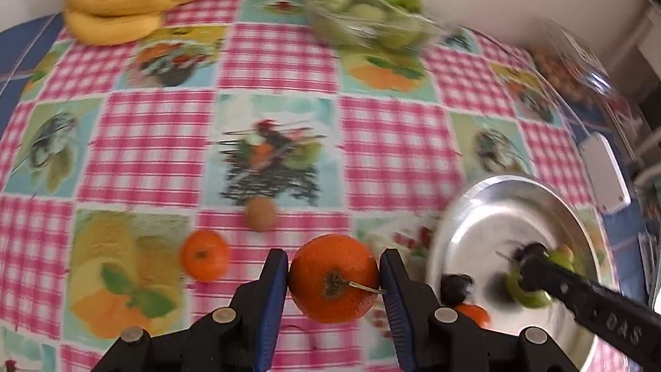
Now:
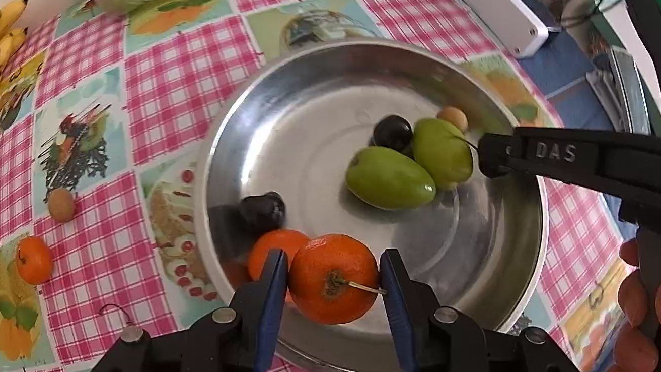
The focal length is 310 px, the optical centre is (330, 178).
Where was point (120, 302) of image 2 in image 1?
[306, 327]
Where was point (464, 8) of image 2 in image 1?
[580, 161]
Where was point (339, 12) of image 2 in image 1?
[508, 138]
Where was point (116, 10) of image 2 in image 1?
[325, 35]
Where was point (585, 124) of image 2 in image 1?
[628, 277]
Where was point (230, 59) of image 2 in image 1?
[437, 148]
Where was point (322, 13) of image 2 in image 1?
[499, 135]
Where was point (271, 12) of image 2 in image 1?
[466, 117]
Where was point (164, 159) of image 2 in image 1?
[380, 215]
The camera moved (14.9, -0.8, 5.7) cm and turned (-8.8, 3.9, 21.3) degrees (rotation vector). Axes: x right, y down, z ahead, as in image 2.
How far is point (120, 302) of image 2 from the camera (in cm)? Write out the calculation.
Match in image 1: (306, 327)
Lens distortion: too large to triangulate
Depth by eye ≈ 16.5 cm
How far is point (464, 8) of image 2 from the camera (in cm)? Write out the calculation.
Match in image 1: (580, 161)
Lens distortion: too large to triangulate
Depth by eye ≈ 30.7 cm
